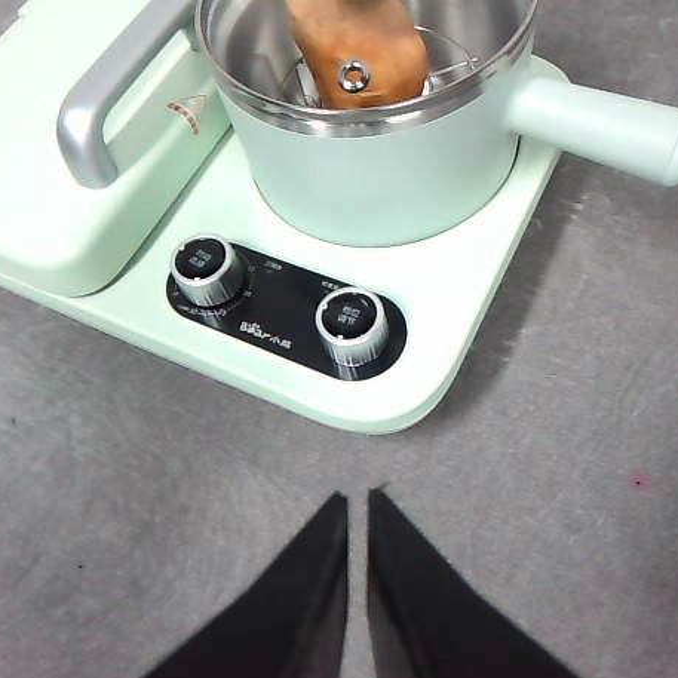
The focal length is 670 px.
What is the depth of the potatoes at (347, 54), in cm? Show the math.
Actual size: about 6.0 cm
Opposite edges: (303, 54), (426, 54)
Apparent size = 426 - 303 = 123 px
Depth = focal length * actual size / apparent size = 670 * 6.0 / 123 = 32.7 cm
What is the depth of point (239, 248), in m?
0.363
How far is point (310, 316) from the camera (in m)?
0.335
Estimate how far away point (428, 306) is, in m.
0.333
